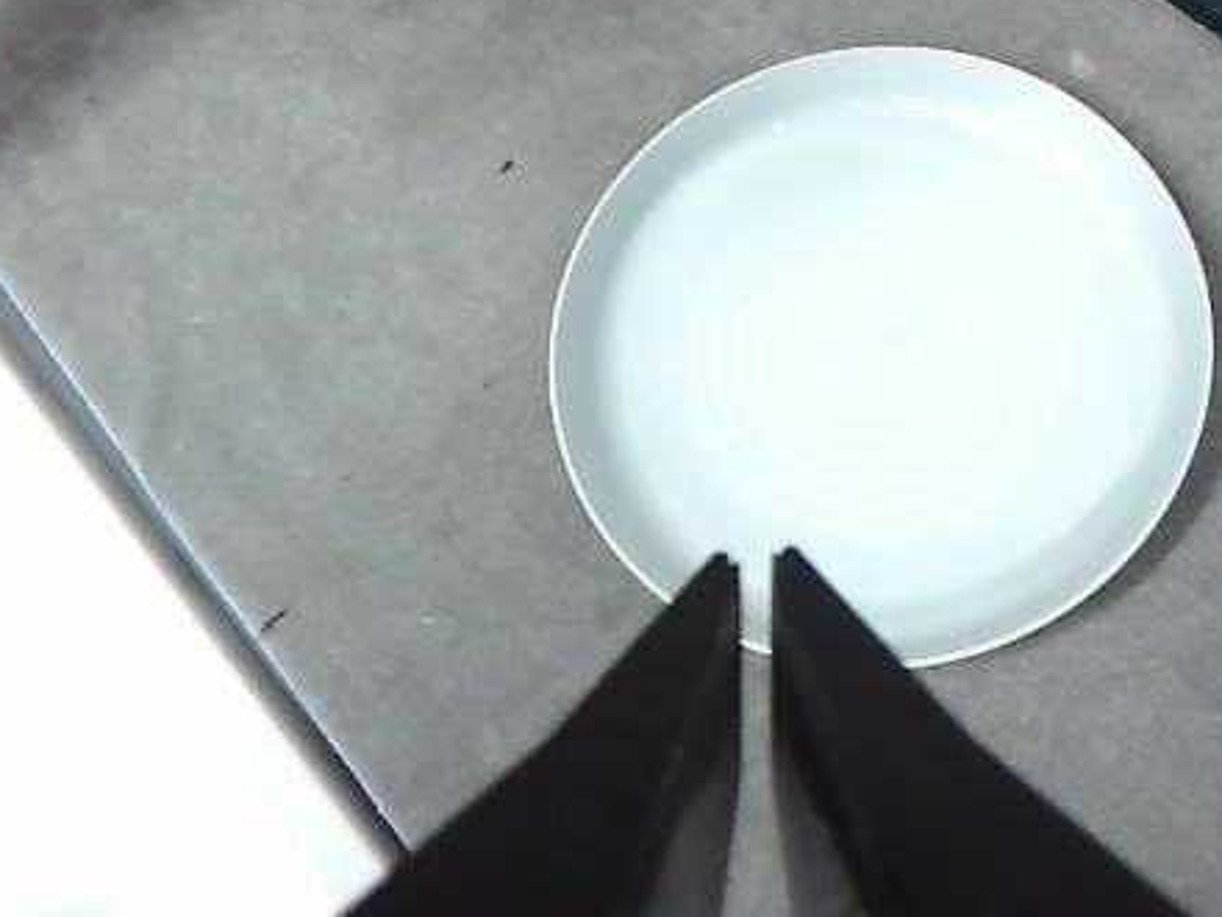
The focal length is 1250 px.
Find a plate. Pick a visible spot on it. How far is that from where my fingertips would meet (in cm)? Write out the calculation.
Where the fingertips would meet: at (759, 591), depth ≈ 12.3 cm
Plate: at (884, 307), depth ≈ 36.9 cm
Ahead = object depth - fingertip depth = 36.9 - 12.3 = 24.6 cm
Right of the fingertips ≈ 3.9 cm
Down from the fingertips ≈ -2.5 cm
Distance = √(ahead² + right² + down²) = √(24.6² + 3.9² + (-2.5)²) = 25.0 cm
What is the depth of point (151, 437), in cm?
40.5
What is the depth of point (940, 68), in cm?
38.3
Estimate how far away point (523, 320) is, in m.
0.395
